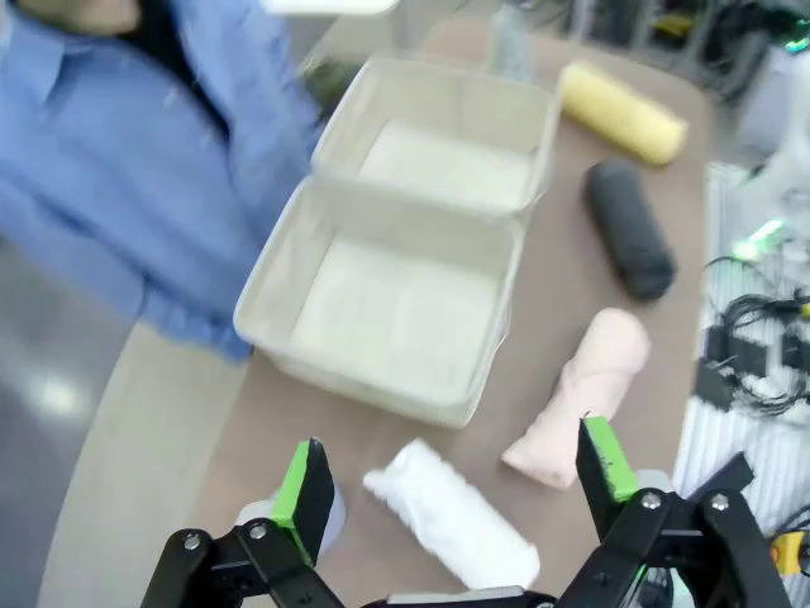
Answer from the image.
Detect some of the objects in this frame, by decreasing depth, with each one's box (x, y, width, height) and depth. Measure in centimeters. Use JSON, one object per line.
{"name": "white plastic bin", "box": [314, 58, 247, 162], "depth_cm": 69.8}
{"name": "yellow rolled towel", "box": [562, 62, 126, 104], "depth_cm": 63.9}
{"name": "white plastic bin", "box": [234, 176, 289, 252], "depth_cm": 62.4}
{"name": "clear plastic bottle", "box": [489, 0, 45, 82], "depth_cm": 59.1}
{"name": "dark gray rolled towel", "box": [585, 160, 92, 140], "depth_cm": 57.1}
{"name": "pink rolled towel", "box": [502, 308, 149, 181], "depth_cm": 49.5}
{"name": "white rolled towel", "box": [363, 440, 176, 149], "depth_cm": 45.3}

